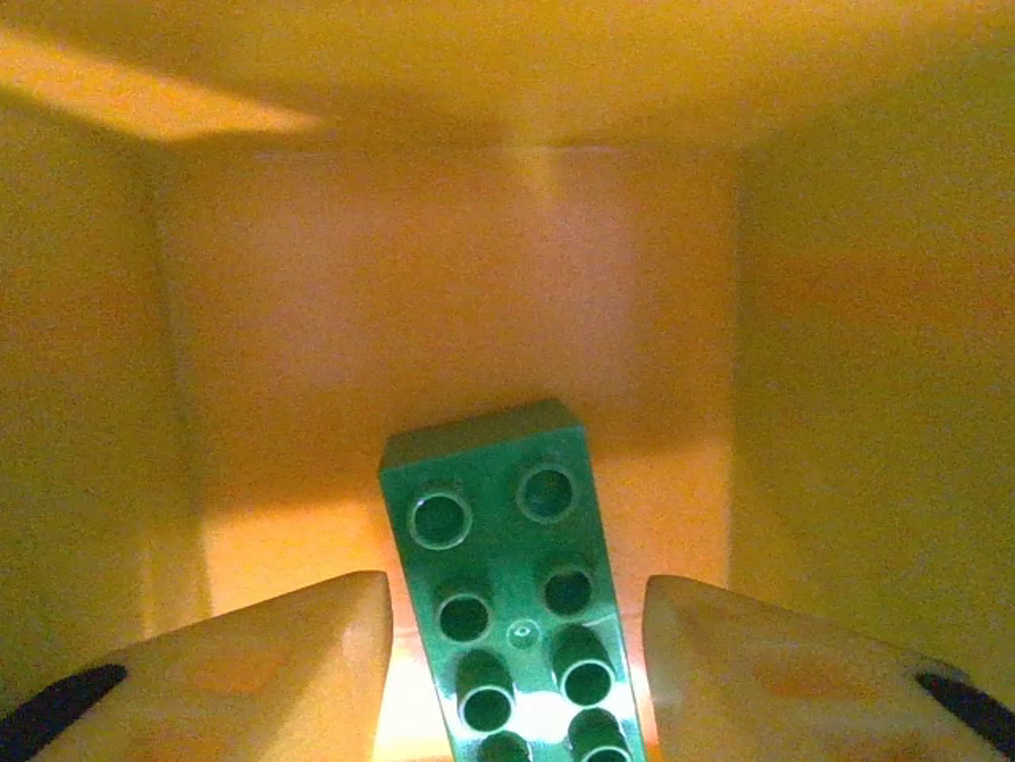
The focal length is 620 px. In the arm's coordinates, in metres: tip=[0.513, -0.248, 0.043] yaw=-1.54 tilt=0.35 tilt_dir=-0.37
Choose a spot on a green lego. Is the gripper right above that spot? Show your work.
Green lego: pixel (492, 492)
Where the gripper would land: (515, 607)
Offset right in the image: about -0.004 m
Offset up in the image: about 0.019 m
Image right, in the arm's axes = (cos(yaw), sin(yaw)) = (cos(-1.54), sin(-1.54)) = (0.031, -1.000)
Image up, in the arm's axes = (-sin(yaw), cos(yaw)) = (1.000, 0.031)
Move = offset right * image right + offset up * image up = -0.004 * (0.031, -1.000) + 0.019 * (1.000, 0.031) = (0.019, 0.005) m
Target = tip + move = (0.513, -0.248) + (0.019, 0.005) = (0.532, -0.243) m
Length of the move = sqrt(0.019^2 + 0.005^2) = 0.01965 m
Lined up (within 0.02 m)? 0.01965 < 0.02, so yes
